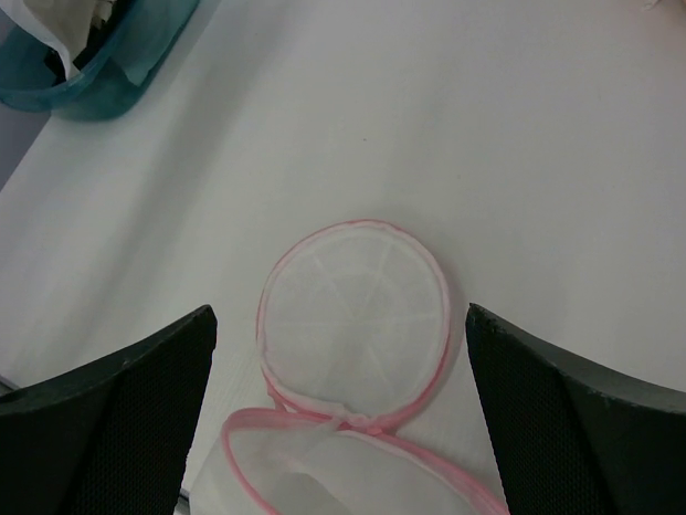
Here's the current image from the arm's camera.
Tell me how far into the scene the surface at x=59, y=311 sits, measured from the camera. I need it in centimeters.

48cm

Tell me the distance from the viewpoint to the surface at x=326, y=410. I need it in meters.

0.31m

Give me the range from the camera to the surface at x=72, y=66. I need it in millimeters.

514mm

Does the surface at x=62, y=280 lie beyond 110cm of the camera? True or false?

false

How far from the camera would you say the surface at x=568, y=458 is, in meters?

0.08m

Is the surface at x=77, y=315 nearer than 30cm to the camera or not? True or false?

false

